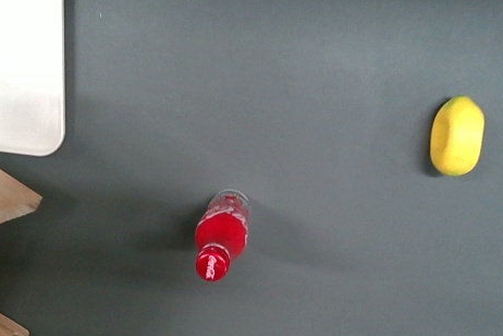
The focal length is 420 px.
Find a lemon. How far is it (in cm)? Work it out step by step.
Location: (456, 136)
Endpoints: (451, 175), (461, 95)
Apparent span = sqrt((461 - 451)**2 + (175 - 95)**2) = 81 px
Physical span ~ 8.8 cm
Depth = focal length * physical span / apparent span = 420 * 8.8 / 81 = 45.6 cm
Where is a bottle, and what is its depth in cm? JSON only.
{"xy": [220, 236], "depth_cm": 38.9}
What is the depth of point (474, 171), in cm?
50.3
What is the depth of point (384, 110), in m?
0.489
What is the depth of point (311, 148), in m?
0.506
